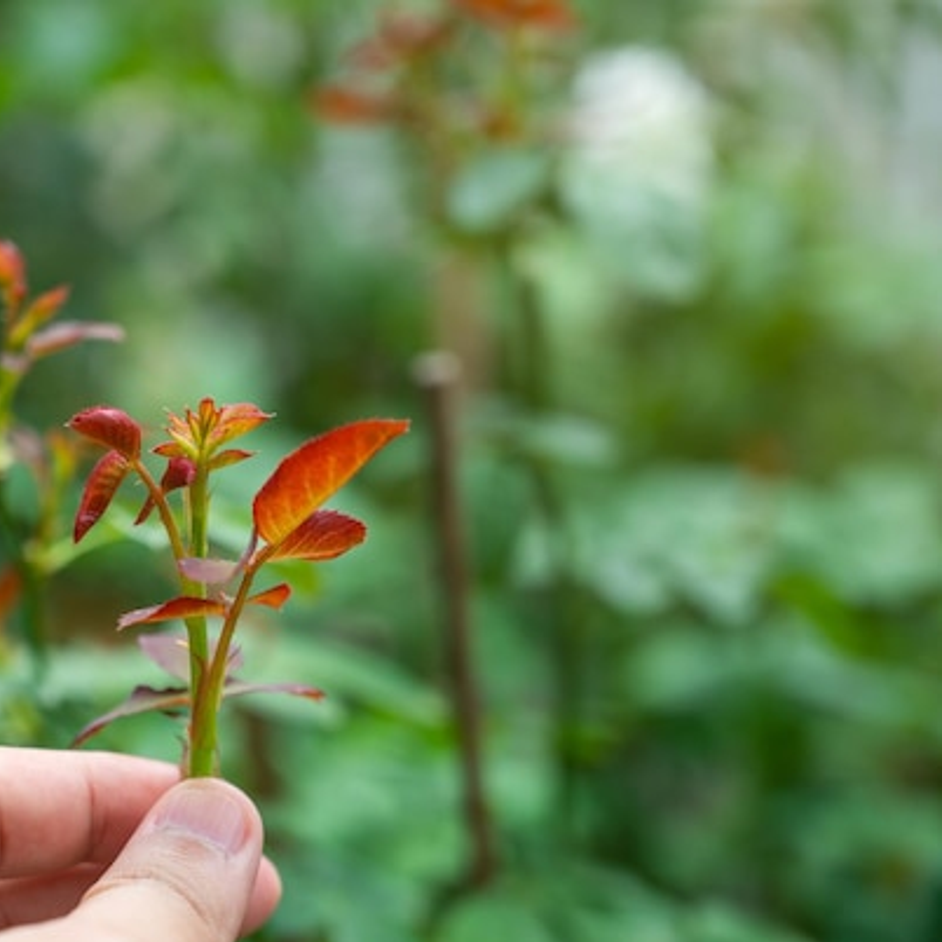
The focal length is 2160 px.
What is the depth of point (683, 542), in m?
1.00
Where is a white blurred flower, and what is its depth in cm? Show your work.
Location: (640, 165)
Opposite edges: (626, 48), (659, 291)
Apparent size = sqrt((659 - 626)^2 + (291 - 48)^2) = 245 px
True size: about 10.3 cm
Depth = focal length * true size / apparent size = 2160 * 10.3 / 245 = 90.8 cm
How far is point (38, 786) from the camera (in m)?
0.65
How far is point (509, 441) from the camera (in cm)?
97.2
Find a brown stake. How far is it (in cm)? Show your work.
Location: (455, 610)
Opposite edges: (437, 352), (479, 886)
Apparent size = sqrt((479 - 437)^2 + (886 - 352)^2) = 536 px
True size: about 22.4 cm
Depth = focal length * true size / apparent size = 2160 * 22.4 / 536 = 90.3 cm
